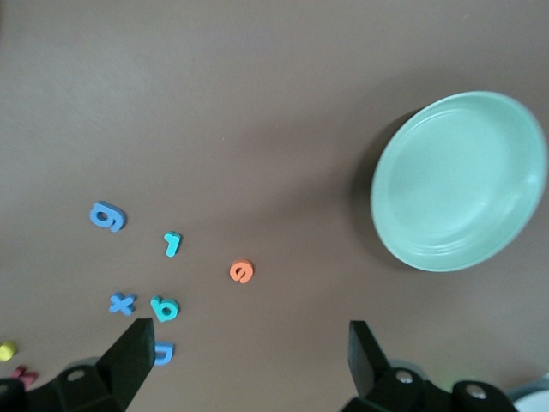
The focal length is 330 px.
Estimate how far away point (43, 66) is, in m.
0.300
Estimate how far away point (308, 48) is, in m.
0.318
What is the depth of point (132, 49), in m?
0.303
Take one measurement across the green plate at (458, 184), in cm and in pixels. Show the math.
Actual size: about 19.8 cm
Opposite edges: (390, 250), (529, 111)
Size in the image = sqrt((529 - 390)^2 + (250 - 111)^2) = 197 px
